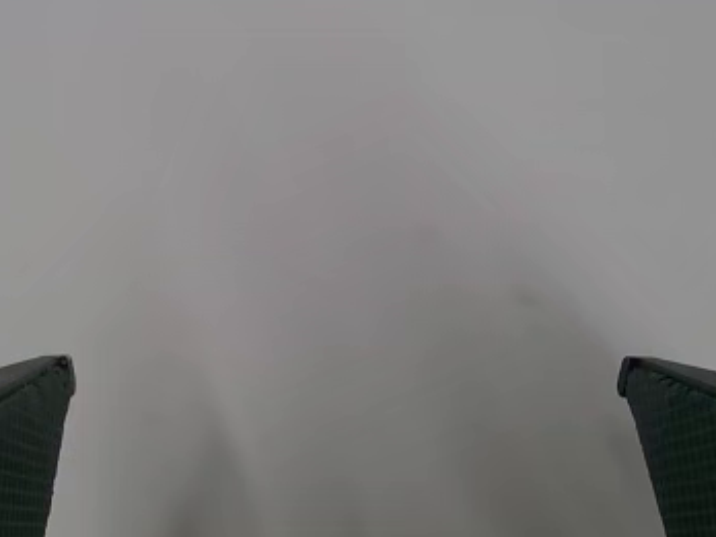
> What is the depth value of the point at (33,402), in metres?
Approximately 0.085 m.
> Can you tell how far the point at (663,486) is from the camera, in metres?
Approximately 0.096 m.
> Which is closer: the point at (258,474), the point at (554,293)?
The point at (258,474).
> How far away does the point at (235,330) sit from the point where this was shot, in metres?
Approximately 0.155 m.
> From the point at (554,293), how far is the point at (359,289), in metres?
Approximately 0.037 m.
